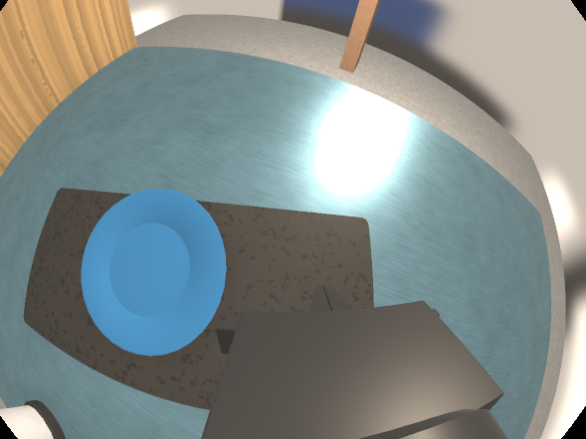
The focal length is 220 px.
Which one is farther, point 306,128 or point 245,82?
point 245,82

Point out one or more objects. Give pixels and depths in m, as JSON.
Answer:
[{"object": "plate", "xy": [153, 271], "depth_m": 0.199}]

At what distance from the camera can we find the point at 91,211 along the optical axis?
0.215m

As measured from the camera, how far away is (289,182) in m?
0.277

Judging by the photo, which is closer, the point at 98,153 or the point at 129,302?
the point at 129,302

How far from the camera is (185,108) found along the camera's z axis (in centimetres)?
31.8

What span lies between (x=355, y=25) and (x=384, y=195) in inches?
99.98

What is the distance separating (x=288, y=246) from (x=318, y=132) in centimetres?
19.4

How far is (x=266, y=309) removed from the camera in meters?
0.207

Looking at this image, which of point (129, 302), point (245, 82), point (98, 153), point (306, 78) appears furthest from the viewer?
point (306, 78)

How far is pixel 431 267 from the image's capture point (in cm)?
25.2

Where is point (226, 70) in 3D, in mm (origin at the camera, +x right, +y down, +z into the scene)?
(-145, -327, 388)

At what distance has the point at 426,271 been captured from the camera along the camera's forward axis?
0.816ft

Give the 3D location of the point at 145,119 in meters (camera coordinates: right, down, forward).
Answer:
(-0.260, -0.175, 0.299)

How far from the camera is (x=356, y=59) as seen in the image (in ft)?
6.622

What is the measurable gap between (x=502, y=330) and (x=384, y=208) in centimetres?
32.0

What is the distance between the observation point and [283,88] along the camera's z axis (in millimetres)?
371

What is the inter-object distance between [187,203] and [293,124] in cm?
20.5
